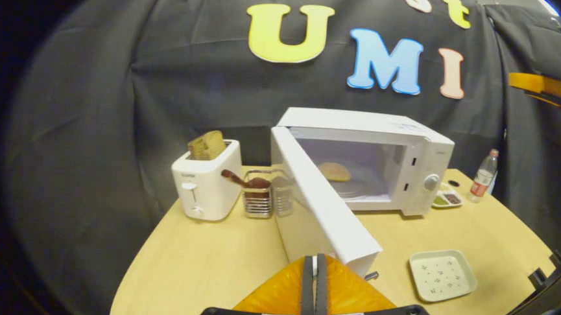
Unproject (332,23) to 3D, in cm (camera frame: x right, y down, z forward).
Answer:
(18.2, -63.1, 66.3)

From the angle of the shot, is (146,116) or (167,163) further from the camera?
(167,163)

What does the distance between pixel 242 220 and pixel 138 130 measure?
697 millimetres

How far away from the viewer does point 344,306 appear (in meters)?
0.069

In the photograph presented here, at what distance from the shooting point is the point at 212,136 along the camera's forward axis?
0.555 meters

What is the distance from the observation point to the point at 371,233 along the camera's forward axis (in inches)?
18.28

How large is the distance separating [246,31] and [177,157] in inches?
25.88

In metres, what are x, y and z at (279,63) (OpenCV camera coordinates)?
(-0.015, -0.410, 0.729)

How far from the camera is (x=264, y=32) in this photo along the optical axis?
678mm

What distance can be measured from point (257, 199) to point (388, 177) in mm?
380

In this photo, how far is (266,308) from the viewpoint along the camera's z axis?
0.074 m

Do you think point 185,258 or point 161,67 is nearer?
point 185,258

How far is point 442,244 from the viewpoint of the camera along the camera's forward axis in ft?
1.215

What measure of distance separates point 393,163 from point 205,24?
906 mm

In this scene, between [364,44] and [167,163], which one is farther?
[167,163]

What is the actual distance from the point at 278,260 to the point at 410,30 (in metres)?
1.130

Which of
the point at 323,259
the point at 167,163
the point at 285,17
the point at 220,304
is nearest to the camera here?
the point at 323,259

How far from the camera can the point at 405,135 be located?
16.60 inches

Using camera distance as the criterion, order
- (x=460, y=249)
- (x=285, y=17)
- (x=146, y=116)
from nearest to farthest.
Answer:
(x=460, y=249) < (x=285, y=17) < (x=146, y=116)

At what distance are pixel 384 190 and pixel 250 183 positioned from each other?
1.292 feet

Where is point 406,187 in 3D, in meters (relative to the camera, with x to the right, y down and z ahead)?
(0.339, 0.092, 0.484)

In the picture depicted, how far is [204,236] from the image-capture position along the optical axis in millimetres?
470

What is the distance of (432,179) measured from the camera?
1.403 feet
